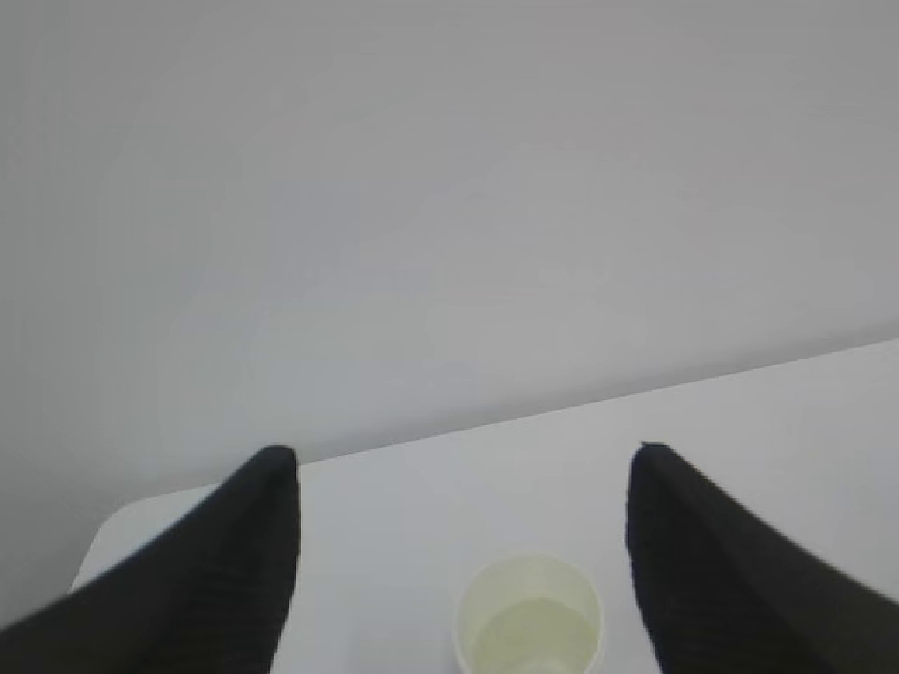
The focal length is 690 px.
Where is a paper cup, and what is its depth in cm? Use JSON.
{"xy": [530, 617], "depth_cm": 34.0}
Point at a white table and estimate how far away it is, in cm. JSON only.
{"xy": [759, 420], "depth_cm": 50.6}
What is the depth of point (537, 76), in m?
0.435
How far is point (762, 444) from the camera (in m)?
0.484
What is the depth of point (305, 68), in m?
0.418
